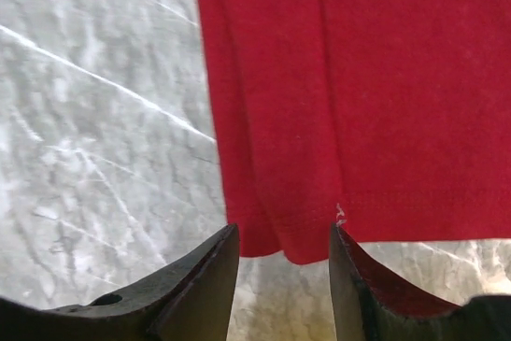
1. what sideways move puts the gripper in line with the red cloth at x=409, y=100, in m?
0.055 m to the right
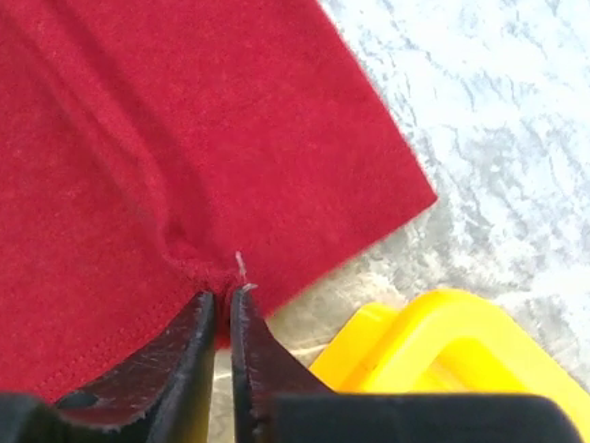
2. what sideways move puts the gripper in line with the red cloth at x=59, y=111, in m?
0.055 m to the left
